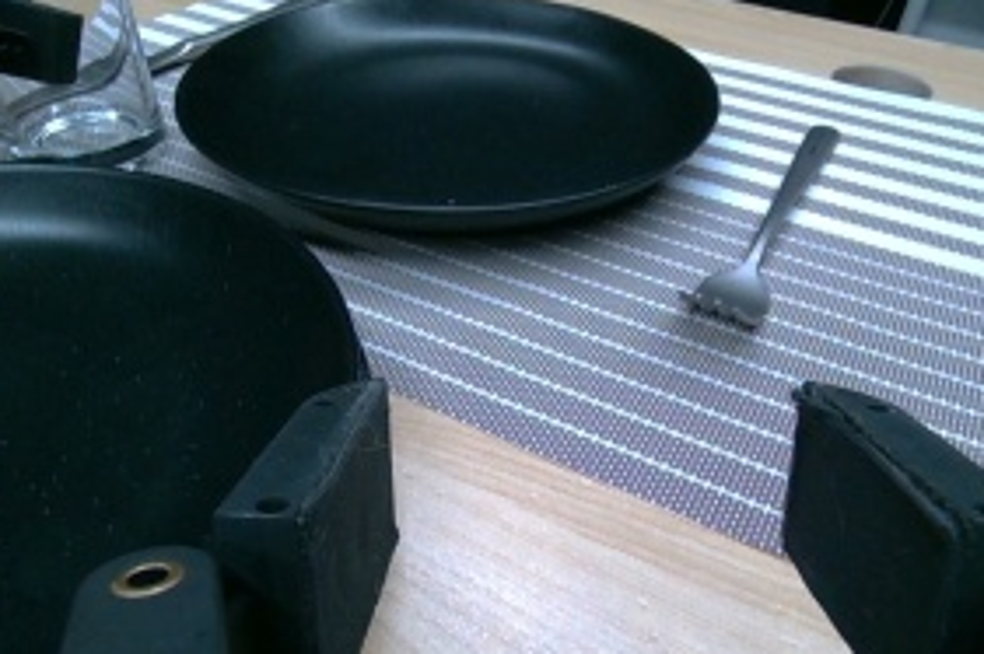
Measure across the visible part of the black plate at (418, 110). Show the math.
True size ≈ 20.1 cm
Opposite edges: (176, 113), (716, 113)
Size in pixels = 716 − 176 = 540 px
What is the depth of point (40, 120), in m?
0.27
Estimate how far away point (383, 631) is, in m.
0.16
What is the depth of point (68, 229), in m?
0.22
